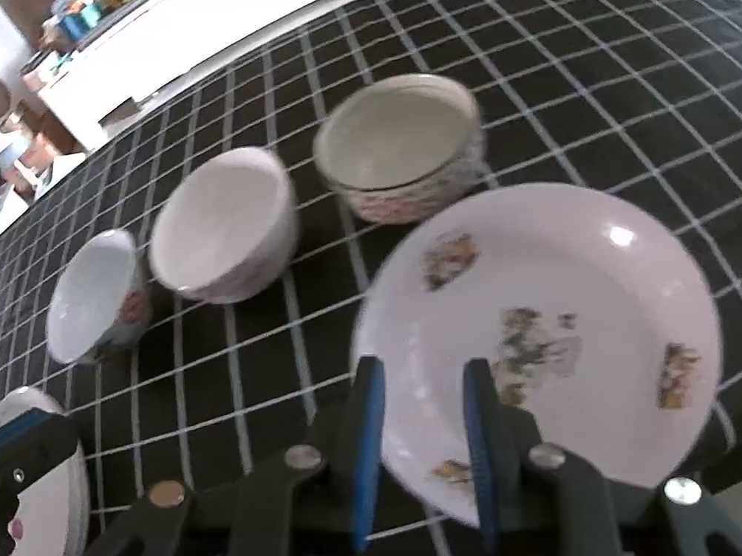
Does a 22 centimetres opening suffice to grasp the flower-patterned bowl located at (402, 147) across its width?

yep

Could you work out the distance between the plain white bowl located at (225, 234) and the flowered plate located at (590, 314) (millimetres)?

roughly 254 millimetres

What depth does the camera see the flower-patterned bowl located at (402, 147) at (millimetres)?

roughly 279 millimetres

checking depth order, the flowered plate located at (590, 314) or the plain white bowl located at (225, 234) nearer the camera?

the flowered plate

